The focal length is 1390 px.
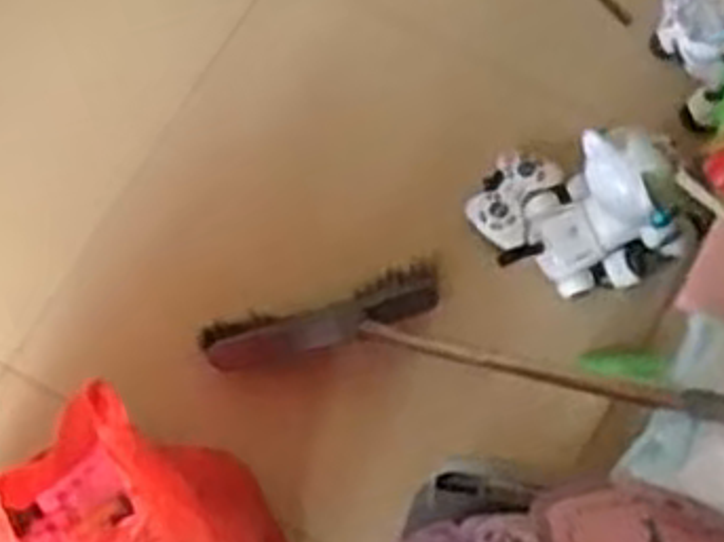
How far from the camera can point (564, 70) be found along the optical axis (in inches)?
66.33

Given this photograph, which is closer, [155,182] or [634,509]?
[634,509]

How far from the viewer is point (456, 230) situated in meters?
1.60

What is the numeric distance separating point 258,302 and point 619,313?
0.41 meters

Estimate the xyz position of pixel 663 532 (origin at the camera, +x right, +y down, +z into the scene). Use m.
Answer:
(0.199, 0.173, 0.915)

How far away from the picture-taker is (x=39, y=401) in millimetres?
1530

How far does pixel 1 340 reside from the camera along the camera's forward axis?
64.11 inches

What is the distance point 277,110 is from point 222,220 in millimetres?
155

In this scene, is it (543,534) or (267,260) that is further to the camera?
(267,260)

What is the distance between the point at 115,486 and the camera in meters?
1.41

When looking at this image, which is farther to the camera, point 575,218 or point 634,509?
point 575,218

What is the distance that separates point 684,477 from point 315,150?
0.86 meters

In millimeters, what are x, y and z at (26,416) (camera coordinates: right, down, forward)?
(-372, 161, 1528)

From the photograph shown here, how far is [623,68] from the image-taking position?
1.68m

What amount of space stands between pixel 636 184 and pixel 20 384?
70.0 cm

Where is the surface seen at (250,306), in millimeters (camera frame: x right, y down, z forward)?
(-131, 42, 1624)

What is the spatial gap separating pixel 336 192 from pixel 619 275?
13.58 inches

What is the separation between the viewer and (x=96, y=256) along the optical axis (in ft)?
5.44

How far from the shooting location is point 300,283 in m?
1.62

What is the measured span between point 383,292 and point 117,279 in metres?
0.34

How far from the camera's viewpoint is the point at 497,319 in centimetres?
154.7
